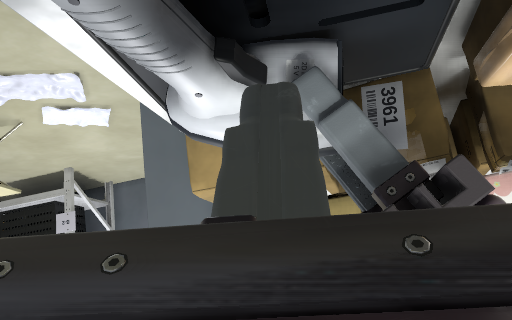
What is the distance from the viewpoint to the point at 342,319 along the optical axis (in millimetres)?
61

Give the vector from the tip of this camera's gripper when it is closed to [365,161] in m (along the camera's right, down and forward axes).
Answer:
(0.047, 0.020, 0.050)

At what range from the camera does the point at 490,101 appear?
1.218 ft

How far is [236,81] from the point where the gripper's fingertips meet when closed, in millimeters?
80

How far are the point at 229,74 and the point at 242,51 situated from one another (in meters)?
0.014

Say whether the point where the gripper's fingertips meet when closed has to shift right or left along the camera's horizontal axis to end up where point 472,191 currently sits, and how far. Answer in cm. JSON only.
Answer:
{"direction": "right", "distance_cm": 8.3}

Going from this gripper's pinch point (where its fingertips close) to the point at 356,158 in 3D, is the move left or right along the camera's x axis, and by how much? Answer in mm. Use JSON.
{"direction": "right", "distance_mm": 43}

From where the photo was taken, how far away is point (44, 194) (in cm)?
345.4

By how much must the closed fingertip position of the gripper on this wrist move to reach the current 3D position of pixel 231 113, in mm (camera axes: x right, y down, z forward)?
(-20, -7, 85)

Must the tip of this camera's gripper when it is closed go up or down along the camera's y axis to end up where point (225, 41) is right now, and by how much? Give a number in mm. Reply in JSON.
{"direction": "up", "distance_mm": 40}

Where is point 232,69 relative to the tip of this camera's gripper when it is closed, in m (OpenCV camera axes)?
(-0.018, -0.027, 0.062)

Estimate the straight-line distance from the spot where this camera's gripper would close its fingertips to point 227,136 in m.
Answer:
0.039

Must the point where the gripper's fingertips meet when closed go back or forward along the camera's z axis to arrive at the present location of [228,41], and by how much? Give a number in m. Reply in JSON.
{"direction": "forward", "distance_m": 0.057}

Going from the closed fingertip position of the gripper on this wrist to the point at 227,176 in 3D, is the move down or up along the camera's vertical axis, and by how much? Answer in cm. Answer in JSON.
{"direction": "down", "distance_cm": 2.4}

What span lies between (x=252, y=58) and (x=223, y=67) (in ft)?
0.069

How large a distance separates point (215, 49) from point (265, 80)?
36 millimetres

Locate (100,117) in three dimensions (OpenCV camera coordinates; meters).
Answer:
(-0.937, -0.256, 2.626)

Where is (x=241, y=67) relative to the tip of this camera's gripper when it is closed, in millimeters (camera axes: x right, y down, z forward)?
(-14, -28, 63)

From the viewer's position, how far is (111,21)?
0.175 metres

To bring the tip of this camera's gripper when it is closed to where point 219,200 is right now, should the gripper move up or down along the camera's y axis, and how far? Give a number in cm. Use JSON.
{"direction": "down", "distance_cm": 2.9}
